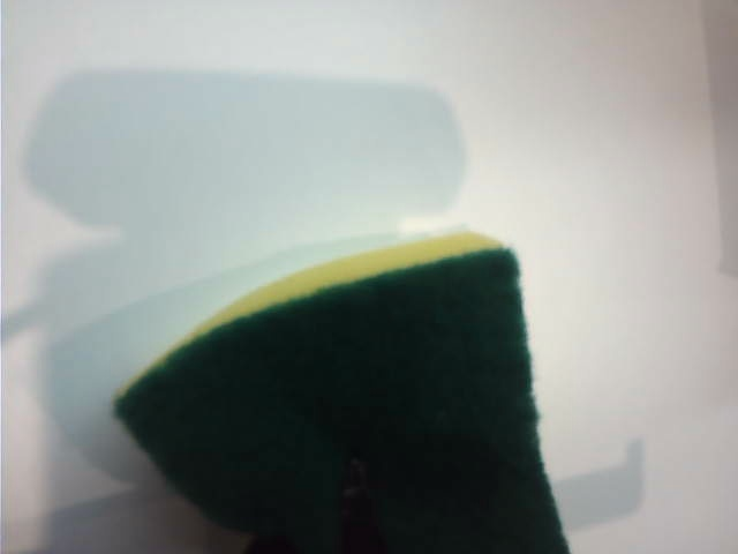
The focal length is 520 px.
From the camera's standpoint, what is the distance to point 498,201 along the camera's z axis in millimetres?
127

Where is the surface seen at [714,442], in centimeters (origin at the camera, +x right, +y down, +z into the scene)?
(10.1, 4.9, 15.7)

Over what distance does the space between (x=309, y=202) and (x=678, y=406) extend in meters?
0.121

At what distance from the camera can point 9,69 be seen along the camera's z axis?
89mm

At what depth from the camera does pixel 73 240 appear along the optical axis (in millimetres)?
94

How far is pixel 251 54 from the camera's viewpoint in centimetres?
10.4

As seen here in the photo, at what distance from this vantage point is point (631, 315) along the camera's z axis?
143 millimetres

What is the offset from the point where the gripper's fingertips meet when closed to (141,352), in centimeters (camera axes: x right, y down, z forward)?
(-3.5, -2.4, 0.4)

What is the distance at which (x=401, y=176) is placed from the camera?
0.117 m

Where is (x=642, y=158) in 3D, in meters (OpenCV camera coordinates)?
(0.072, -0.032, 0.143)

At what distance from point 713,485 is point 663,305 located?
0.059 metres

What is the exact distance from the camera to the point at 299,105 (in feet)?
0.354

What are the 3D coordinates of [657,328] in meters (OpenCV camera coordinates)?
(0.078, 0.014, 0.147)

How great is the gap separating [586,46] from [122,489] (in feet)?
0.478

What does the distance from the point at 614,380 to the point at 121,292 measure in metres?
0.122

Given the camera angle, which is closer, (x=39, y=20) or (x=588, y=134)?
(x=39, y=20)

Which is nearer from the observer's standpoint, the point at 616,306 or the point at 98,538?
the point at 98,538

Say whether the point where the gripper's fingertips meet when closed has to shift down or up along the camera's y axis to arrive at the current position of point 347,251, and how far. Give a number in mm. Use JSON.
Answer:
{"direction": "up", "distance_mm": 44}

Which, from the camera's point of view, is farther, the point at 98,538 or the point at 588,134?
the point at 588,134

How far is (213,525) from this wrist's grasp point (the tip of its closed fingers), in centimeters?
2.7

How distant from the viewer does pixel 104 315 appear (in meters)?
0.096

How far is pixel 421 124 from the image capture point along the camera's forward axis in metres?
0.118

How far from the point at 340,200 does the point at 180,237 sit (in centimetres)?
3.3

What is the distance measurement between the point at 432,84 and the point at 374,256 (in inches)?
1.64

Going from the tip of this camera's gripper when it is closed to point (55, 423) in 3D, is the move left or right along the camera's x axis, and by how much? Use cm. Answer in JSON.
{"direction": "left", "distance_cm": 4.8}
